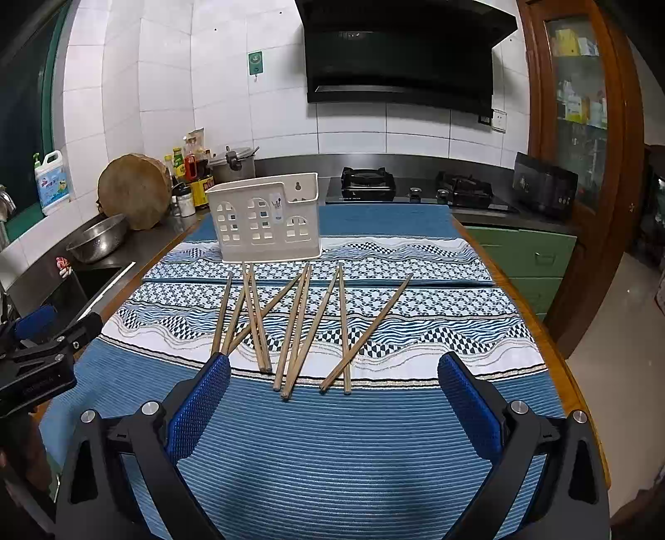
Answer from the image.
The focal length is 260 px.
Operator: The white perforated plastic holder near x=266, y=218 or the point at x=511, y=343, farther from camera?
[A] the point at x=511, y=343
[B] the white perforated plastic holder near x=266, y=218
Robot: [B]
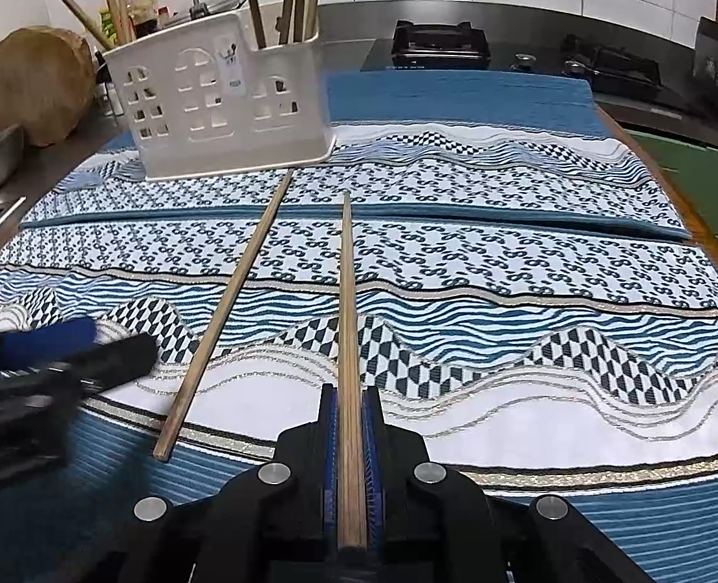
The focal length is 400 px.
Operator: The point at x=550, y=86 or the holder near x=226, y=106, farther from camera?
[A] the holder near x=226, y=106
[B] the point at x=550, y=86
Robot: [B]
